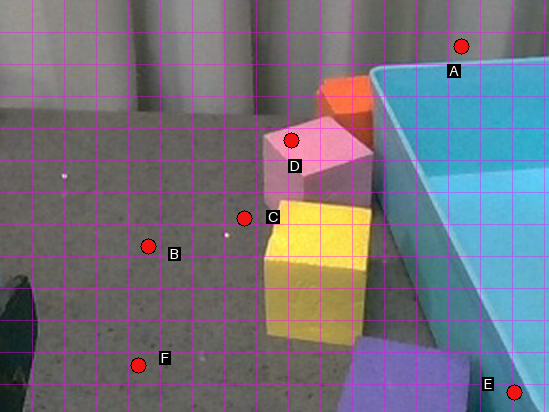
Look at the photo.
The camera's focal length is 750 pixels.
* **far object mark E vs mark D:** Mark D.
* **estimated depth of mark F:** 18.0 inches.
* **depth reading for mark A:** 27.5 inches.
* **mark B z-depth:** 21.5 inches.
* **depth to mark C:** 22.6 inches.
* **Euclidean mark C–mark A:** 11.2 inches.
